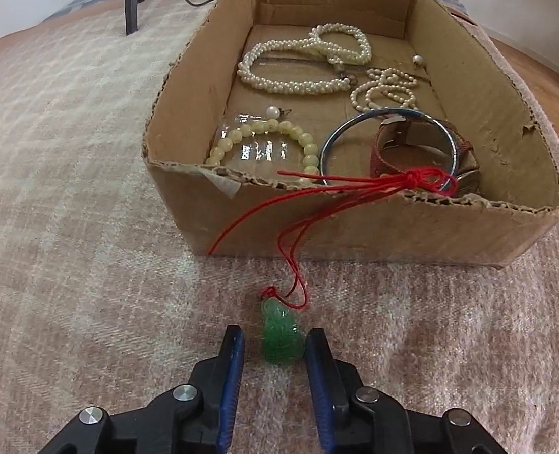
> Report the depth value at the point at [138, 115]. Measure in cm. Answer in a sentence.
The camera depth at the point at [138, 115] is 19.5cm.
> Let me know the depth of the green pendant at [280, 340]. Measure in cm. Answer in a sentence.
From the lens, the green pendant at [280, 340] is about 11.9cm away.
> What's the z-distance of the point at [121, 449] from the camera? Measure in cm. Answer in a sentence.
In this image, the depth of the point at [121, 449] is roughly 5.5cm.
